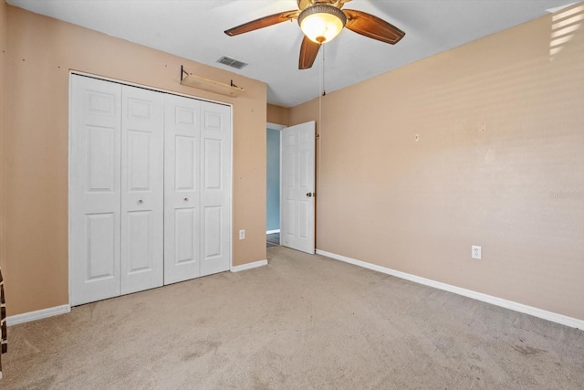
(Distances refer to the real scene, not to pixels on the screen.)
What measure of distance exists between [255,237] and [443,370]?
2413 mm

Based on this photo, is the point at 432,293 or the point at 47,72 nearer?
the point at 47,72

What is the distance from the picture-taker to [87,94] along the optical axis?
2375 millimetres

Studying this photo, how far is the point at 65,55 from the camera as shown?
2271 mm

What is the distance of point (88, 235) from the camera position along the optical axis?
2398 mm

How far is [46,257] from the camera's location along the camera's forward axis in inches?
86.7

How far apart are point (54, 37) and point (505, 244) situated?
4.14m

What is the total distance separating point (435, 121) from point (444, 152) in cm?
35

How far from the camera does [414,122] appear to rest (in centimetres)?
301

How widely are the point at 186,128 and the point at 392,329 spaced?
106 inches

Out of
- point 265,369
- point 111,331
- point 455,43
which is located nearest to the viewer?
point 265,369

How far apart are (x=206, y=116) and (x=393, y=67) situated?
2.18 metres

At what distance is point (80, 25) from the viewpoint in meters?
2.31

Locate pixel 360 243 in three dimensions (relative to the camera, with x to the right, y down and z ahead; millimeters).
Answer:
(900, 632, 3582)

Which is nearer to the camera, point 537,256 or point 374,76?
point 537,256

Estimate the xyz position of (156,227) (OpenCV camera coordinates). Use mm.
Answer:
(-1368, 332, 2768)

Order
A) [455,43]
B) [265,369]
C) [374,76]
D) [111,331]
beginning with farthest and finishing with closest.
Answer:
[374,76] → [455,43] → [111,331] → [265,369]

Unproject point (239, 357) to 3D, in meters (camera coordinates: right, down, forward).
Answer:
(-0.32, 0.99, 1.67)

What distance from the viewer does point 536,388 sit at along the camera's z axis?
142 cm

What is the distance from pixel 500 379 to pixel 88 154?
3.32 m

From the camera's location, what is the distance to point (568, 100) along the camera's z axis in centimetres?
209

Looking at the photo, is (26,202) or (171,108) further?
(171,108)

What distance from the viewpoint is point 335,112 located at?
3891 mm
